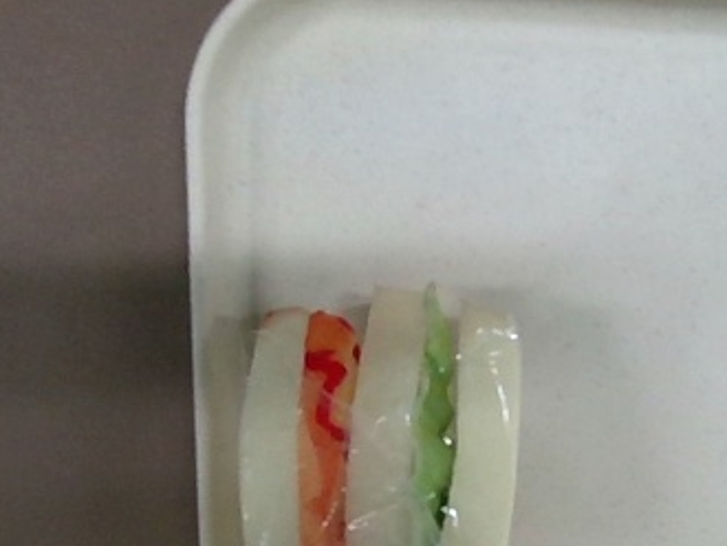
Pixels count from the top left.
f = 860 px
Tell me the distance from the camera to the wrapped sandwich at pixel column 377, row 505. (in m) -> 0.135 m.
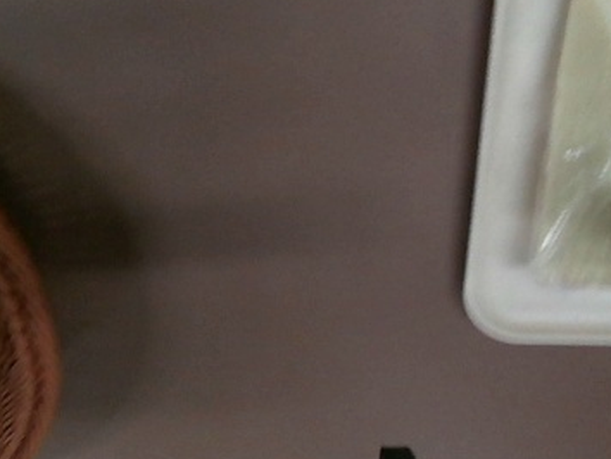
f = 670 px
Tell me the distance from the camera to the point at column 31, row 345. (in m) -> 0.324 m.
